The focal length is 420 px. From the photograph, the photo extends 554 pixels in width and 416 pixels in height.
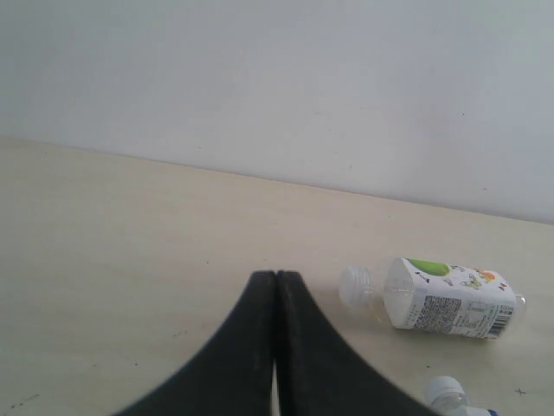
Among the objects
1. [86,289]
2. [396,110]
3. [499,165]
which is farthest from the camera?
[499,165]

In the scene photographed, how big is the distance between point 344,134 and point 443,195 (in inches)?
8.78

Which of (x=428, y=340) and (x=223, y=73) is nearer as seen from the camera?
(x=428, y=340)

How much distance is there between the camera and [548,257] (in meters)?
0.658

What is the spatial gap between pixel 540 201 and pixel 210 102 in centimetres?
61.3

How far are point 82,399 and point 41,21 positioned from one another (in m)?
0.491

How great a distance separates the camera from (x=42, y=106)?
2.062 feet

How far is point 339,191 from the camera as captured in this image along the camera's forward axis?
28.46 inches

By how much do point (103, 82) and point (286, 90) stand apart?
26.5cm

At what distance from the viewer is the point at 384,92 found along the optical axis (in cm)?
65.6

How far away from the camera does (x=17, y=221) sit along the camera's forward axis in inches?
18.57

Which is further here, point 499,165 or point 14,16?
point 499,165

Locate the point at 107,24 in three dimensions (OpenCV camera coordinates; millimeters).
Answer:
(-227, -222, 582)

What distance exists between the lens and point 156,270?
44.4cm

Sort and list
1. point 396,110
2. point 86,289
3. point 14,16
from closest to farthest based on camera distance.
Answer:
1. point 86,289
2. point 14,16
3. point 396,110

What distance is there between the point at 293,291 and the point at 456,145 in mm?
685

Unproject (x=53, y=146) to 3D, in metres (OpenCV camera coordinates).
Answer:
(-0.335, -0.064, 0.649)

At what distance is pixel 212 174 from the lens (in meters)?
0.678

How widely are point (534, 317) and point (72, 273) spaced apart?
1.697ft

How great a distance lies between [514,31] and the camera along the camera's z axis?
0.625 metres

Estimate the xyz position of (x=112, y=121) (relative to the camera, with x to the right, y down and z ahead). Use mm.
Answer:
(-247, -101, 648)

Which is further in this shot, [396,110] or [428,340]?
[396,110]

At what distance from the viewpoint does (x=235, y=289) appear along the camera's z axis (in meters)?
0.443
